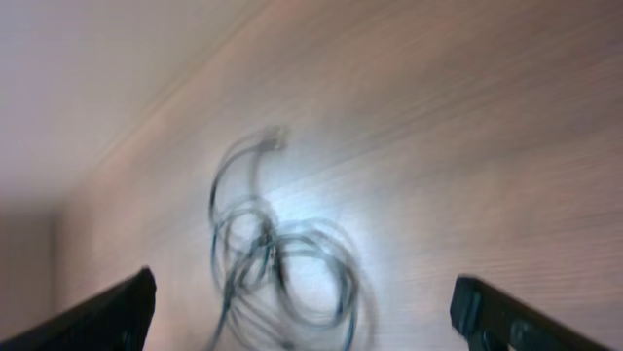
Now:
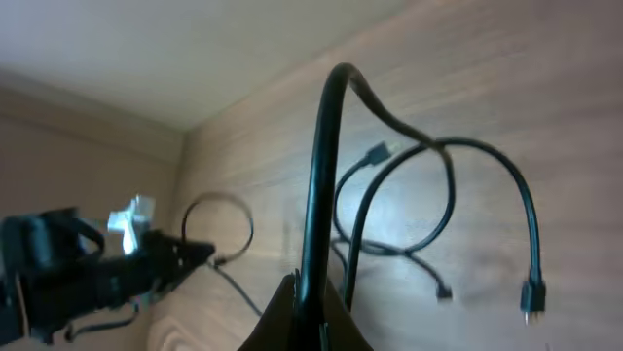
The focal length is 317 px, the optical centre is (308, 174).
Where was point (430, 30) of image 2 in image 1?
[230, 84]
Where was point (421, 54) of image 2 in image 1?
[227, 108]
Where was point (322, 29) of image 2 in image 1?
[138, 95]
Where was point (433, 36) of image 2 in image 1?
[233, 90]
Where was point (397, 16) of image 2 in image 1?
[203, 71]
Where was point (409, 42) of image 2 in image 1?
[216, 97]
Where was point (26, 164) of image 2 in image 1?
out of view
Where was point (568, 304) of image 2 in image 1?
[371, 341]
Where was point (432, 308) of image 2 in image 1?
out of view
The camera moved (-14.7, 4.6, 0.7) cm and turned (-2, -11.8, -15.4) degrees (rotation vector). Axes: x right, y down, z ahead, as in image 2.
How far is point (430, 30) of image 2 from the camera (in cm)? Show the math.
Same point in image 1: (230, 84)
Lens distortion: small
Corrected for the turn = (230, 84) rotated by (2, 11.8, 15.4) degrees = (323, 65)
Parallax in x = 323 − 430 = -107 px
Pixels from centre = 323 − 308 = 15 px
Depth = (focal length × move right − pixels from centre × move ahead) ÷ parallax = (317 × (-14.7) − 15 × 0.7) ÷ (-107) = (-4659.9 − 10.5) ÷ (-107) = -4670.4 ÷ (-107) = 43.6 cm
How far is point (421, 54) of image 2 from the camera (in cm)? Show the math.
Same point in image 1: (227, 108)
Lens distortion: small
Corrected for the turn = (227, 108) rotated by (2, 11.8, 15.4) degrees = (314, 88)
Parallax in x = 314 − 421 = -107 px
Pixels from centre = 314 − 308 = 6 px
Depth = (focal length × move right − pixels from centre × move ahead) ÷ parallax = (317 × (-14.7) − 6 × 0.7) ÷ (-107) = (-4659.9 − 4.2) ÷ (-107) = -4664.1 ÷ (-107) = 43.6 cm
